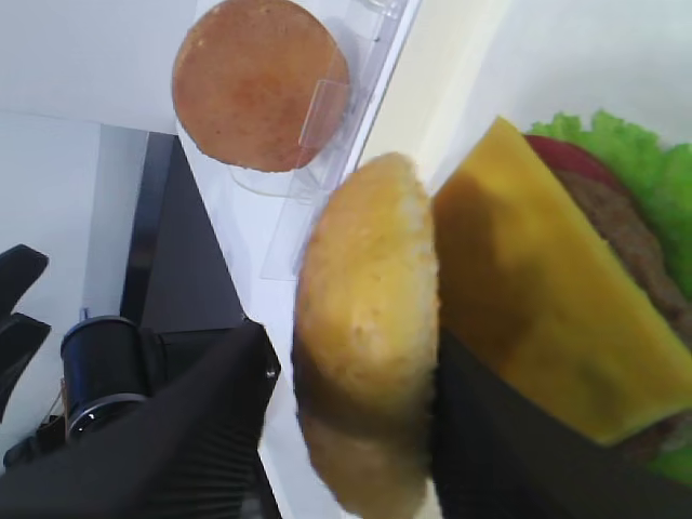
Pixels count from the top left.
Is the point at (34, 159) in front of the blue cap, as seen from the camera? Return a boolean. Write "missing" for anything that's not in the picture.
missing
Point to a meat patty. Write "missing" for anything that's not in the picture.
(633, 243)
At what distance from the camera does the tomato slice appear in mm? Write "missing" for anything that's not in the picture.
143 mm
